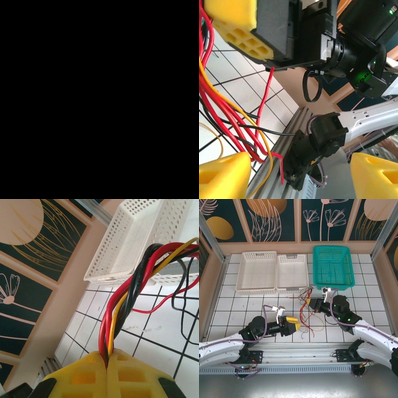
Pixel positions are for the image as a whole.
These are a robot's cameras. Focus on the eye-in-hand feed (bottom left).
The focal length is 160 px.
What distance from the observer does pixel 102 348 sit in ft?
0.279

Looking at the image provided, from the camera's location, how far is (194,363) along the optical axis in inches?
9.41

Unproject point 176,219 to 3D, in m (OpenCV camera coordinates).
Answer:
(0.184, -0.189, 0.384)

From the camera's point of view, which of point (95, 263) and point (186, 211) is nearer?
point (186, 211)

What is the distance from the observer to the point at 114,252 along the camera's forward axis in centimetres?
61.2

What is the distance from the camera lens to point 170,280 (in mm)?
315

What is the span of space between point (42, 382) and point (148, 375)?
0.041m

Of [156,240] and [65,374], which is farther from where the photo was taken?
[156,240]

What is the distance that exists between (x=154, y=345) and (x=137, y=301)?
0.429ft

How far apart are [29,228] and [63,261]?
186 mm

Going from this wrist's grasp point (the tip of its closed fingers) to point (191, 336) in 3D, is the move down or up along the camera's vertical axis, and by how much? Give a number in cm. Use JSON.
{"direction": "down", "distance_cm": 2.7}

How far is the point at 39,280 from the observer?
706 mm

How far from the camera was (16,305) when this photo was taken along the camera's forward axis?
0.669 metres

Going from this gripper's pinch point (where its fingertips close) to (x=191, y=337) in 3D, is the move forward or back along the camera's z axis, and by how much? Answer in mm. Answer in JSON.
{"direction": "forward", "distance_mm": 168}

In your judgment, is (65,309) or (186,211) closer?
(186,211)

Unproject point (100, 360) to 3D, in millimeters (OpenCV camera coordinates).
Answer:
(1, 30, 78)

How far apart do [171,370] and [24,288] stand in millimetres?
619

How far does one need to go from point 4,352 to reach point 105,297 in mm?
470

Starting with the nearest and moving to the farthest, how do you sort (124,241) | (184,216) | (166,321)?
(166,321) < (184,216) < (124,241)

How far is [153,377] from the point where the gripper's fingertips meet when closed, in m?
0.035

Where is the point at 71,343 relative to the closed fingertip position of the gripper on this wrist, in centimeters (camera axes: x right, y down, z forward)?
(-10.6, 13.0, 50.5)

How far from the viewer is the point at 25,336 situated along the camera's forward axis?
69.0 centimetres

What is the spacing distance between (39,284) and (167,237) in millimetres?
539

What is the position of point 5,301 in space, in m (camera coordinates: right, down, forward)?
(-0.372, 0.014, 0.649)

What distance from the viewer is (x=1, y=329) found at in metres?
0.649

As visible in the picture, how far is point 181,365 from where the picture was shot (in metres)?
0.254

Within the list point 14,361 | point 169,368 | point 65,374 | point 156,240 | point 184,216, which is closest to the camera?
point 65,374
